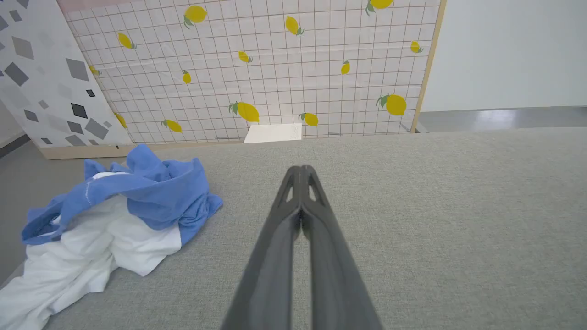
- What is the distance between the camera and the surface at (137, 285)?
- 224 millimetres, roughly.
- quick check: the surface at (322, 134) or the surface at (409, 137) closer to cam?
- The surface at (409, 137) is closer.
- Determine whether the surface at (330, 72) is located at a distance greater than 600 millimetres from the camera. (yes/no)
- yes
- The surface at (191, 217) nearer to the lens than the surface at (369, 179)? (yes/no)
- yes
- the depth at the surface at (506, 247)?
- Roughly 219 millimetres from the viewpoint.
